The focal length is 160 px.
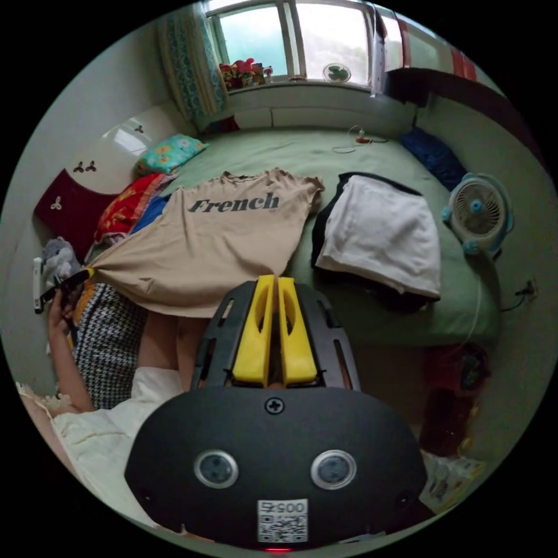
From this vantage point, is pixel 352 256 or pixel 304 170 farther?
pixel 304 170

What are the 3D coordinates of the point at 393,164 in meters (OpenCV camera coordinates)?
(0.689, -0.721, 0.690)

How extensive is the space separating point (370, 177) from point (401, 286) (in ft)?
1.17

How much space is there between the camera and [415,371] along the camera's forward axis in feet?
2.25

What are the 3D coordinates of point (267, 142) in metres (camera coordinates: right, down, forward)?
(-0.104, -1.071, 0.969)

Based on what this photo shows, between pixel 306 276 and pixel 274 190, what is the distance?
1.372 ft

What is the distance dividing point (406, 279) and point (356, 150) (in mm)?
1025

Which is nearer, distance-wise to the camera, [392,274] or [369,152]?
[392,274]

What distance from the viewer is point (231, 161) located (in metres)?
0.83

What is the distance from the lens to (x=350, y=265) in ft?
0.98

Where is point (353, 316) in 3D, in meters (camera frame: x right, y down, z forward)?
(0.188, 0.088, 0.391)

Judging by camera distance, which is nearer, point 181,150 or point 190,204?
point 190,204

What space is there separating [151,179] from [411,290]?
4.813 ft

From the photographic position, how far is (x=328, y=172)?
2.123ft

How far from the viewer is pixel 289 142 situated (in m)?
0.93

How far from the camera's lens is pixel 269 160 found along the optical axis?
2.558ft

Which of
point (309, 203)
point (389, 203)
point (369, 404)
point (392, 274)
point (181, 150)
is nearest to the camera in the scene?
point (369, 404)

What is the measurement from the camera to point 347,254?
1.002 ft

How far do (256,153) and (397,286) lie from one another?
1.10 metres

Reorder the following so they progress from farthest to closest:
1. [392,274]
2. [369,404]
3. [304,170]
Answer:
[304,170]
[392,274]
[369,404]

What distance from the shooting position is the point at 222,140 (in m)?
1.16

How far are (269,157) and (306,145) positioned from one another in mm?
319

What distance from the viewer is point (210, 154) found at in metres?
0.99
